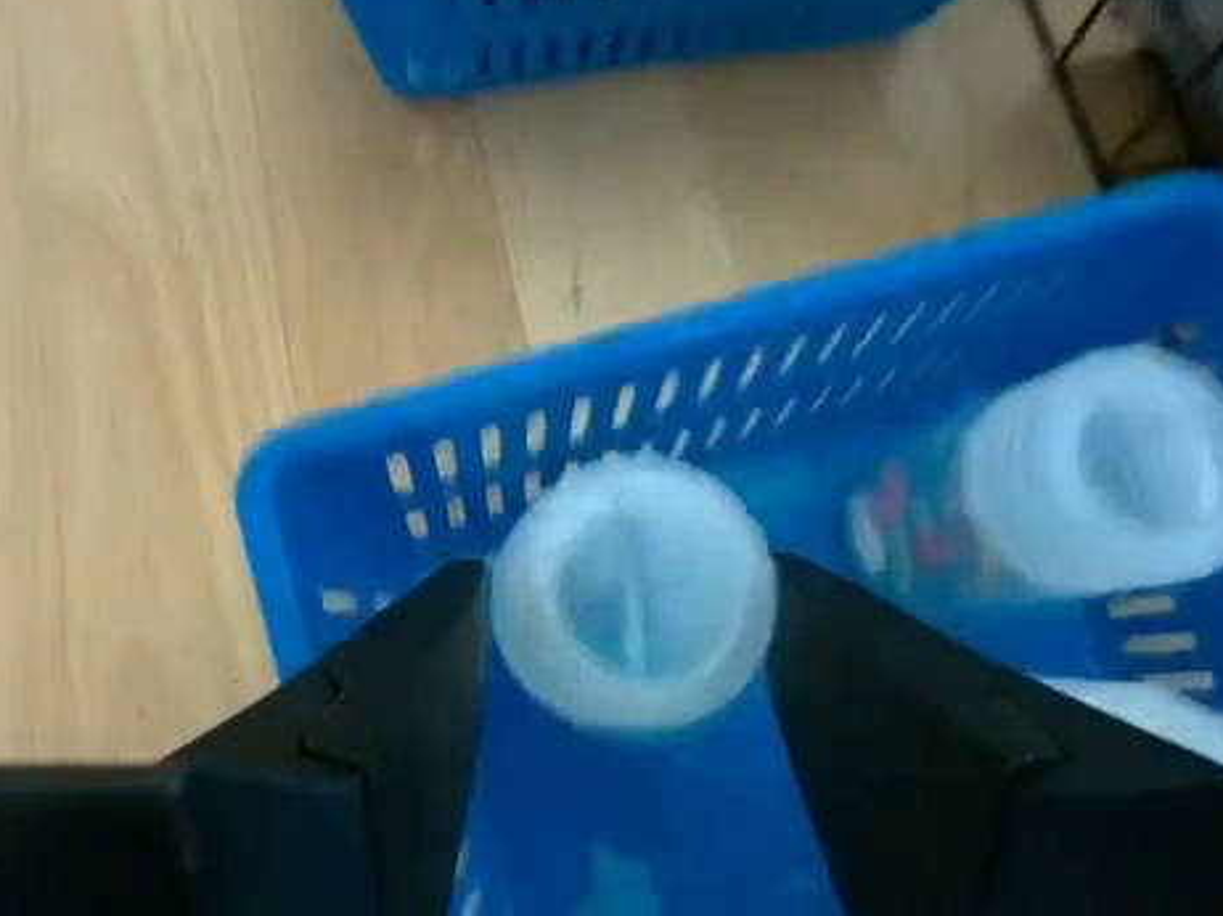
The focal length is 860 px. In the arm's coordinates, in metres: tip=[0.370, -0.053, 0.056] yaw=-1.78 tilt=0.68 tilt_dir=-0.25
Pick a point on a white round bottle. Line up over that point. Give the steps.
White round bottle: pixel (628, 599)
Where the gripper would land: (627, 589)
Error right in the image ≈ 0.000 m
Error up in the image ≈ -0.003 m
Image right, in the arm's axes = (cos(yaw), sin(yaw)) = (cos(-1.78), sin(-1.78)) = (-0.208, -0.978)
Image up, in the arm's axes = (-sin(yaw), cos(yaw)) = (0.978, -0.208)
Move = error right · image right + error up · image up = 0.000 · (-0.208, -0.978) + (-0.003) · (0.978, -0.208) = (-0.003, 0.001) m
New position = tip + move = (0.370, -0.053) + (-0.003, 0.001) = (0.367, -0.052) m
Length of the move = √((-0.003)² + 0.001²) = 0.003 m
Lined up before moving (within 0.02 m)? 0.003 < 0.02, so yes
